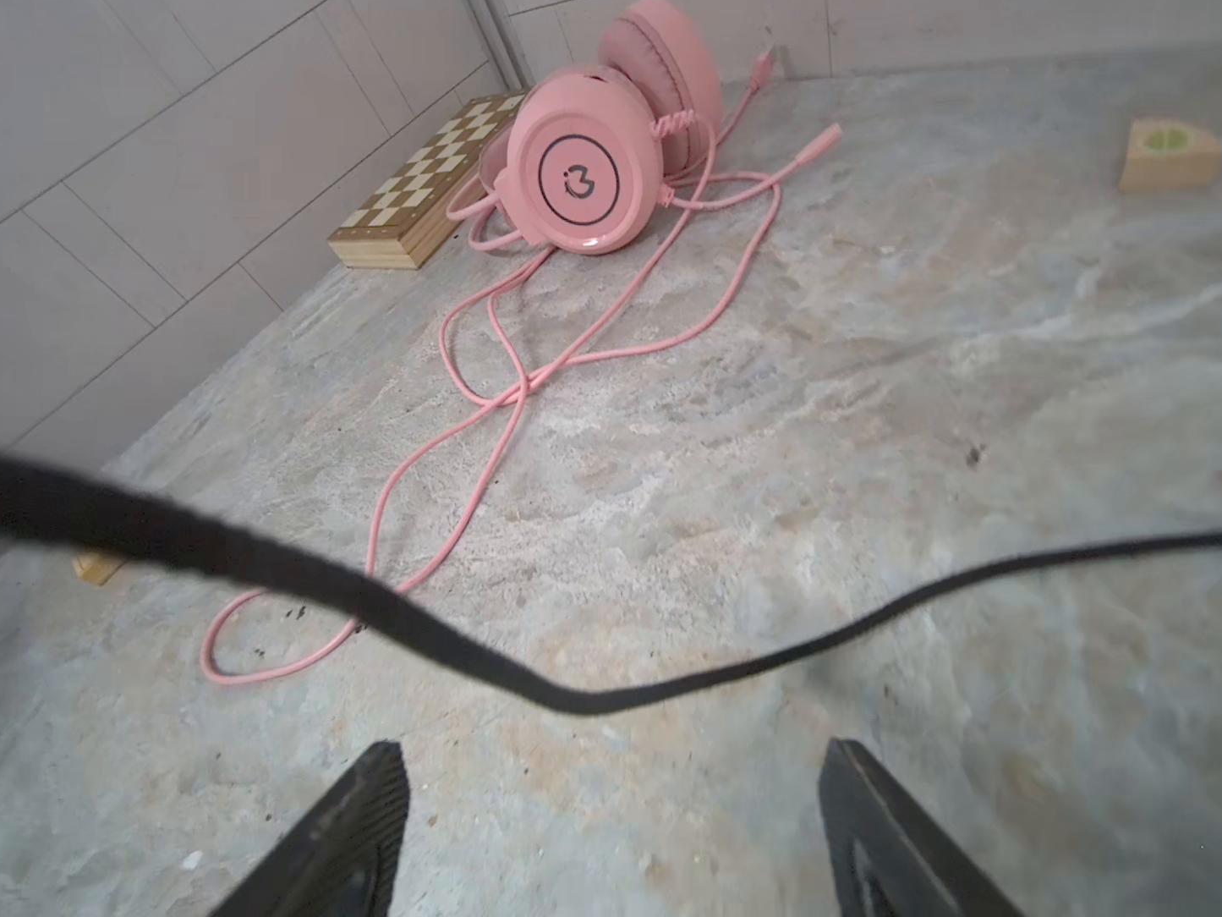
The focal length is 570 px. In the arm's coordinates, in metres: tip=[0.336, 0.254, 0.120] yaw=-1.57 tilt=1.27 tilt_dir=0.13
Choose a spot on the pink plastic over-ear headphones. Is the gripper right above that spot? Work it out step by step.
Pink plastic over-ear headphones: pixel (618, 129)
Spot straight below the gripper: (735, 890)
Offset right in the picture ≈ 0.003 m
Offset up in the picture ≈ 0.328 m
Picture right, in the arm's axes = (cos(yaw), sin(yaw)) = (cos(-1.57), sin(-1.57)) = (0.001, -1.000)
Picture up, in the arm's axes = (-sin(yaw), cos(yaw)) = (1.000, 0.001)
Move = offset right × picture right + offset up × picture up = 0.003 × (0.001, -1.000) + 0.328 × (1.000, 0.001) = (0.328, -0.003) m
Target = tip + move = (0.336, 0.254) + (0.328, -0.003) = (0.664, 0.251) m
Length of the move = √(0.328² + (-0.003)²) = 0.328 m
Lined up (within 0.02 m)? 0.328 ≥ 0.02, so no
